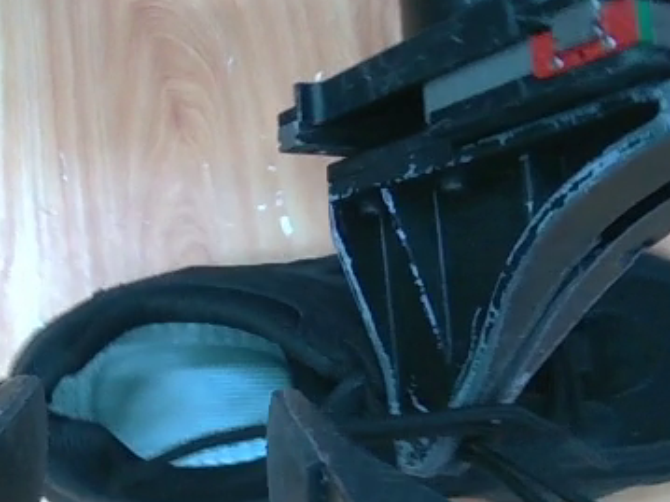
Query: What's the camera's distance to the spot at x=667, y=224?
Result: 0.187 metres.
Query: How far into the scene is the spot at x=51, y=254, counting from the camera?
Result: 0.336 metres.
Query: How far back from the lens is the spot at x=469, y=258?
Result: 0.199 metres.
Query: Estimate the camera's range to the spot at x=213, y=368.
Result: 0.270 metres.
